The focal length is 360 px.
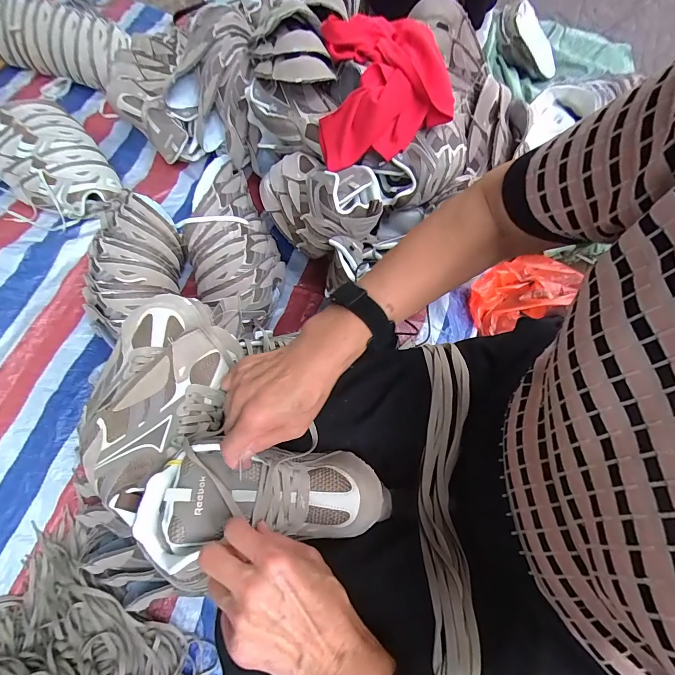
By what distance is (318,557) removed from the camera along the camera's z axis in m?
0.290

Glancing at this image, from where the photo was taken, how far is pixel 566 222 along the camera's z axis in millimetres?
271

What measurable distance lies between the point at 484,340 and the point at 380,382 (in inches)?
6.32

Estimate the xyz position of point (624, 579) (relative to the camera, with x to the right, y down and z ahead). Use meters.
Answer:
(0.148, 0.126, 0.190)

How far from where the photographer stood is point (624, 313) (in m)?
0.208

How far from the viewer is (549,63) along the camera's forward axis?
1167 mm

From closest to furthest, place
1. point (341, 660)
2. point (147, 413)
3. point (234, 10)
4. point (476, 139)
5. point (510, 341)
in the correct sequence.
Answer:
point (341, 660) < point (147, 413) < point (510, 341) < point (234, 10) < point (476, 139)

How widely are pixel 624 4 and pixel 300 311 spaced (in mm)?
1673

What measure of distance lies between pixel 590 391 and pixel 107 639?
0.685 m

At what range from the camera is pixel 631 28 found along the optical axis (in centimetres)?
135.7

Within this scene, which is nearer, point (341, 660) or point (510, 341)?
point (341, 660)

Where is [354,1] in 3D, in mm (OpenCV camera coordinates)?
(25, -565, 643)

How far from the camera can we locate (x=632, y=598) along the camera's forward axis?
0.606 feet

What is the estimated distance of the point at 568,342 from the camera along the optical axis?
24.5 cm

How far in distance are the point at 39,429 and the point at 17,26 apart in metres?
0.875

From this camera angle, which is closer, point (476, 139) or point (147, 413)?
point (147, 413)

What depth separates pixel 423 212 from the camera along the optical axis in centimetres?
70.8

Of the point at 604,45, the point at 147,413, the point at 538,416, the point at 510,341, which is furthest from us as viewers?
the point at 604,45

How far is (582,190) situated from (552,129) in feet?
3.075

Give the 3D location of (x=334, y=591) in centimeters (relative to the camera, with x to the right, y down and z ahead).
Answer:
(-0.3, 19.0, 26.2)

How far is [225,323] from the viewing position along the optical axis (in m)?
0.574

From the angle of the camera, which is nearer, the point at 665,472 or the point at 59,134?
the point at 665,472

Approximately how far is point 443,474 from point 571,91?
105.7 centimetres
